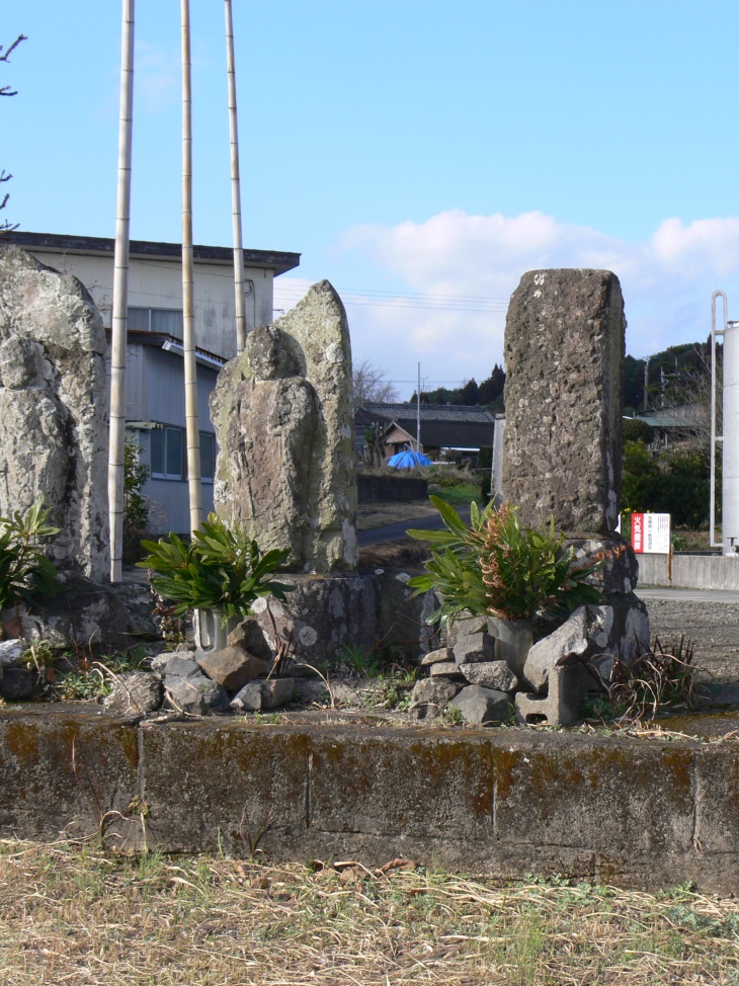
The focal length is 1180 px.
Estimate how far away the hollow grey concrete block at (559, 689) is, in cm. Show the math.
Opposite edges: (516, 694), (583, 694)
Actual size ~ 28.4 cm
Size in the image = 583 - 516 = 67 px
Depth = focal length * actual size / size in the image = 1180 * 28.4 / 67 = 500.2 cm
